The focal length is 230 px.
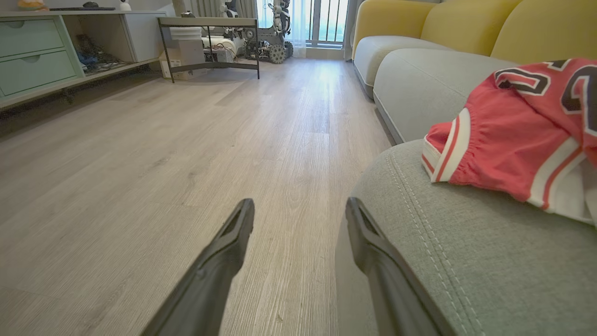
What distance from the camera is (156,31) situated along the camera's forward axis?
1.839m

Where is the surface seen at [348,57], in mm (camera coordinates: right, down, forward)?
(686, -1505, 3147)

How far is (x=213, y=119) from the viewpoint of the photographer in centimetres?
127.7

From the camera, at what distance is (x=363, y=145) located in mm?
1052

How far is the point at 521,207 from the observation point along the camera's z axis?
16.8cm

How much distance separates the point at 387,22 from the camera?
2272mm

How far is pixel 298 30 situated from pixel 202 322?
12.250 ft

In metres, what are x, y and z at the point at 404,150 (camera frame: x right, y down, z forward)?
(0.137, -0.023, 0.297)

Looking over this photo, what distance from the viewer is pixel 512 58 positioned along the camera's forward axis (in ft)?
3.550

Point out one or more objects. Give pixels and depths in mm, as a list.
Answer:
- floor (140,163): 893 mm
- red garment (513,135): 172 mm
- grey-green seat (467,270): 148 mm

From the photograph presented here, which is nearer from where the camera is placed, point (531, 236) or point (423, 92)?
point (531, 236)

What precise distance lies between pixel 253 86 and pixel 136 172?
126.9 centimetres

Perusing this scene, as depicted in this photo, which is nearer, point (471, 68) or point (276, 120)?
point (471, 68)

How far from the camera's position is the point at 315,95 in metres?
1.707

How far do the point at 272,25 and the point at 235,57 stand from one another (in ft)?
1.958

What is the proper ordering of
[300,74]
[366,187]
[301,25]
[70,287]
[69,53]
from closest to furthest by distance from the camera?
[366,187], [70,287], [69,53], [300,74], [301,25]

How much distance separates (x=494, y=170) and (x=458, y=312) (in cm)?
10.7

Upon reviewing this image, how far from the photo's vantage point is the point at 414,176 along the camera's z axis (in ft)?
0.793
